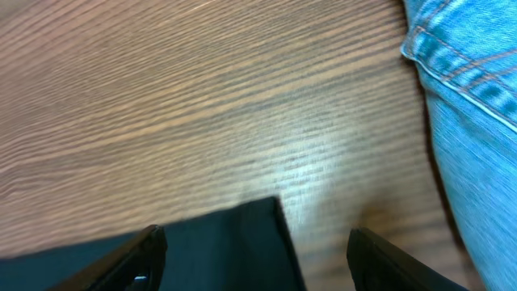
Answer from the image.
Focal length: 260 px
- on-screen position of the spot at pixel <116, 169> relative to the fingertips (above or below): Above.
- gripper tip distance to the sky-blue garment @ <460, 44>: 11.3cm.
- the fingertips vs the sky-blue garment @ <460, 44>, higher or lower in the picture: Lower.
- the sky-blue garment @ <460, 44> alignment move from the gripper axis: Right by 8.3cm; up by 6.4cm.
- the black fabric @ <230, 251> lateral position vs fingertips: Left by 1.4cm.
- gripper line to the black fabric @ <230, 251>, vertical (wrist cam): Down by 4.4cm.
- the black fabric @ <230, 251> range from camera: 14.6cm.
